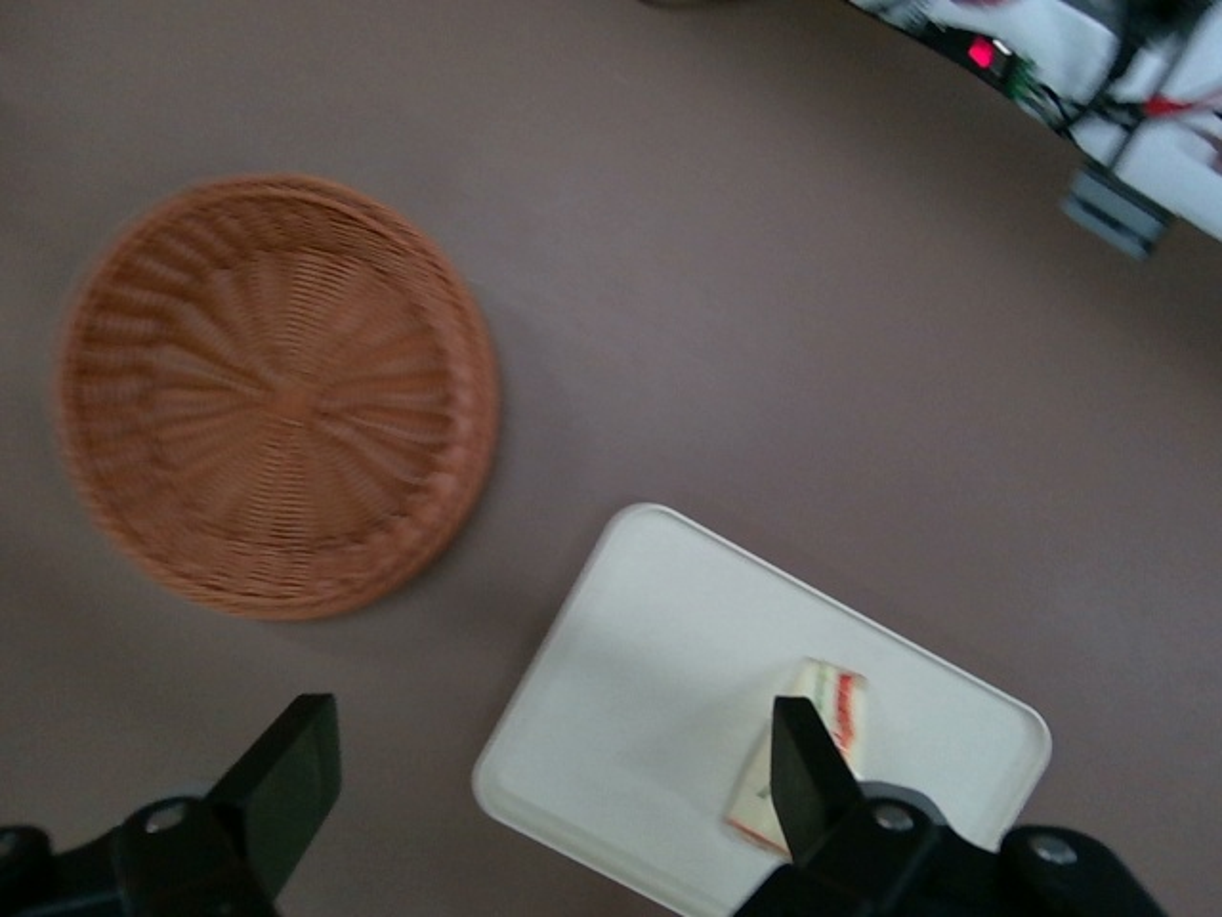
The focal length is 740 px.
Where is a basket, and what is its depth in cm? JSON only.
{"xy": [277, 367], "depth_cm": 52.7}
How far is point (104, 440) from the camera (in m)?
0.50
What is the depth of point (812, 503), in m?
0.55
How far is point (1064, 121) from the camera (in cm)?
46.0
